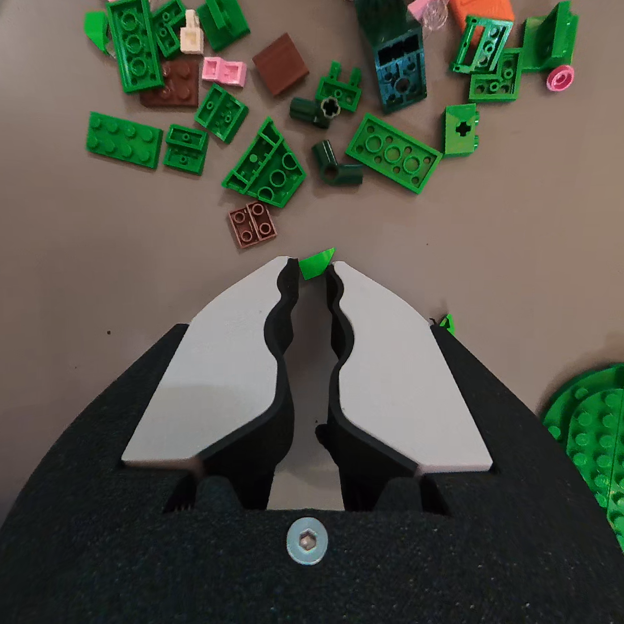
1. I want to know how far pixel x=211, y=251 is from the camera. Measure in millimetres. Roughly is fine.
154 millimetres.
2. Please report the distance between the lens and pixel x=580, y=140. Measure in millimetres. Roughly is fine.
124 millimetres.
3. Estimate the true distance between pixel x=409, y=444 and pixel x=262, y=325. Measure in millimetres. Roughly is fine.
45 millimetres.
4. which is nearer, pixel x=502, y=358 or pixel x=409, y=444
Pixel x=409, y=444.
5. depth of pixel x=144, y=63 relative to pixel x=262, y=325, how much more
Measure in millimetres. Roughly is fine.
40 millimetres.
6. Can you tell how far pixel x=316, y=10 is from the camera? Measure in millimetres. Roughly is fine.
127 millimetres.
